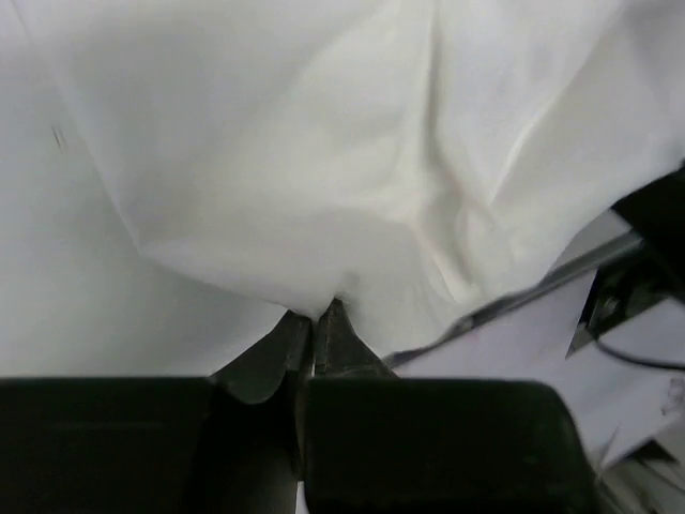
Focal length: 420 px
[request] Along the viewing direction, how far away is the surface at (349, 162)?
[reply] About 19.3 cm.
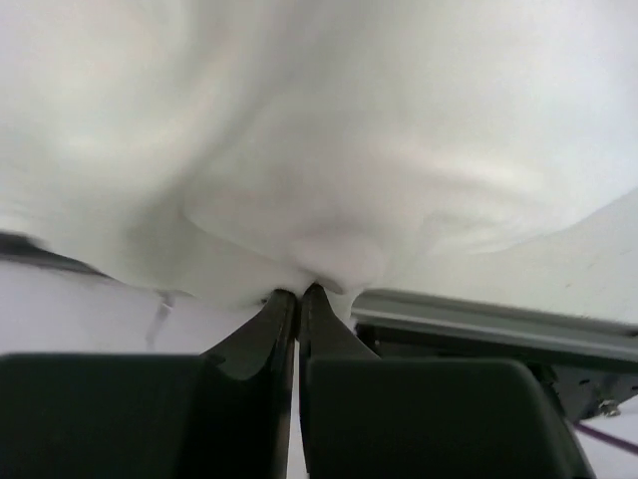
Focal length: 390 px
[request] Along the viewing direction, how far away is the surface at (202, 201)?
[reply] About 14.0 cm.
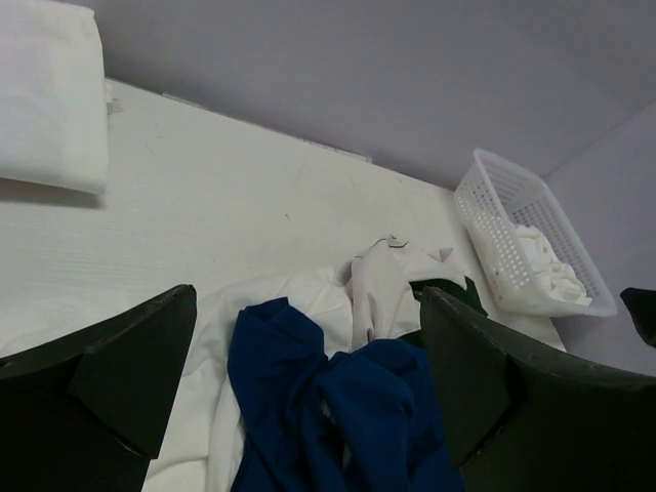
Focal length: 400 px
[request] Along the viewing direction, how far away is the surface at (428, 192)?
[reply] About 81.0 cm.
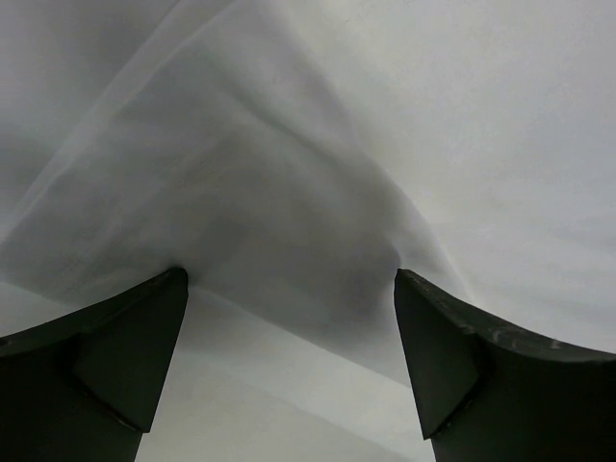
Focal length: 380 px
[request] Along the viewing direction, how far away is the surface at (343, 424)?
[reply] About 21.6 cm.
